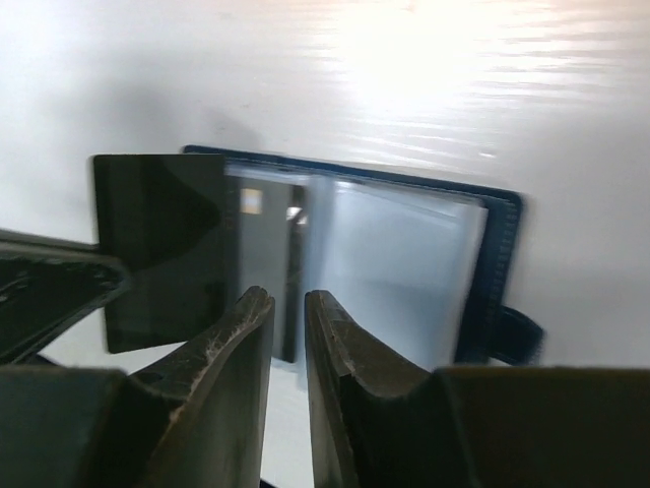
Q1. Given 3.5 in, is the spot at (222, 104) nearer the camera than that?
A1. no

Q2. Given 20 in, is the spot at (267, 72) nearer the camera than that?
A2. yes

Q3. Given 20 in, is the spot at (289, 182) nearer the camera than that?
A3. yes

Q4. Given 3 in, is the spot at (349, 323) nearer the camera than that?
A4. no

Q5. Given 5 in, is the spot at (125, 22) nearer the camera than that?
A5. no

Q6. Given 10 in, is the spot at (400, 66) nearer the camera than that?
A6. yes

